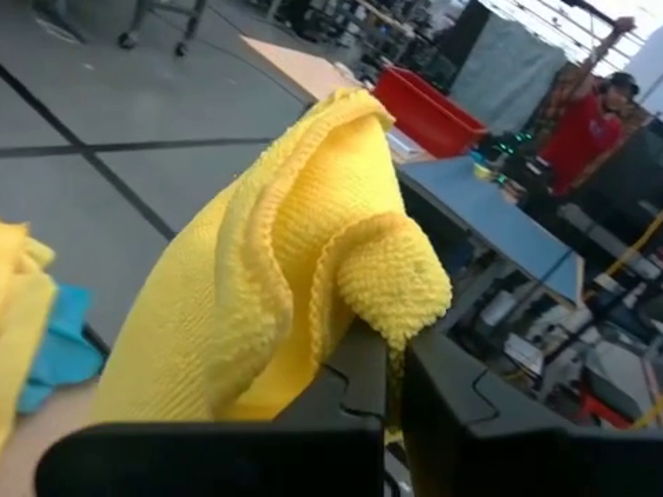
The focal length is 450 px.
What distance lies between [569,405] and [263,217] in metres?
3.165

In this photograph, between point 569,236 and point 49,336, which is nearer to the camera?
point 49,336

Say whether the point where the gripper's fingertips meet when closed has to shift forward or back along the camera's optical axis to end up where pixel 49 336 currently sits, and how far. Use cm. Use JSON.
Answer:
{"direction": "forward", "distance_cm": 37.8}

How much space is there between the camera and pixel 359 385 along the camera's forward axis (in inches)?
2.66

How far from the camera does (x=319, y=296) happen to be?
0.102 meters

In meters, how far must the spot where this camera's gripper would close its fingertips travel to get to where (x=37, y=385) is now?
0.502

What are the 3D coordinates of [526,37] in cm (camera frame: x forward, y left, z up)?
(340.9, -152.3, 164.1)

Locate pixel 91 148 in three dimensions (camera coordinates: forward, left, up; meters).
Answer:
(2.330, 1.223, 0.512)

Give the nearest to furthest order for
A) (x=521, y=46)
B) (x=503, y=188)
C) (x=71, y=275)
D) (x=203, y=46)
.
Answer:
(x=71, y=275), (x=503, y=188), (x=521, y=46), (x=203, y=46)

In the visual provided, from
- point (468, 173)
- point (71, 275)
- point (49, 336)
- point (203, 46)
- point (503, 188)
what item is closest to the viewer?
point (49, 336)

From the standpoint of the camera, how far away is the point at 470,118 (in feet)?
7.633

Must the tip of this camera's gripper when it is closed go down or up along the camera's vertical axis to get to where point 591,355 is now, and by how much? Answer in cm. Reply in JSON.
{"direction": "down", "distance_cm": 79.6}

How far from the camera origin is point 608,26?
144.94 inches

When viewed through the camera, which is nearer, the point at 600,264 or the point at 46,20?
the point at 600,264

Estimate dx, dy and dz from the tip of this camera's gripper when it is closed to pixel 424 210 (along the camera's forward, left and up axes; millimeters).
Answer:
(2442, -521, 237)

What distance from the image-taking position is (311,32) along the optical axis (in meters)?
5.613

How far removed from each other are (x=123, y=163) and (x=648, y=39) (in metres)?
4.139

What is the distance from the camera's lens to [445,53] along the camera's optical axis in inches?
145.49

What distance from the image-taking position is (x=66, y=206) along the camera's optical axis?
1.960m

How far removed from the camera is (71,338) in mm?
504

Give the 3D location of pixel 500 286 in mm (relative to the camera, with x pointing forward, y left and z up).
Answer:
(2797, -1076, -241)

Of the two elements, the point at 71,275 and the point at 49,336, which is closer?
the point at 49,336

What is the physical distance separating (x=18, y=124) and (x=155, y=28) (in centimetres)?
228.6

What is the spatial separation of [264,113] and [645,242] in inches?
117.47

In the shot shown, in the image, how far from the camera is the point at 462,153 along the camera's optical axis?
235.9 centimetres

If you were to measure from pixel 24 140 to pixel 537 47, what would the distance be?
3.433 metres
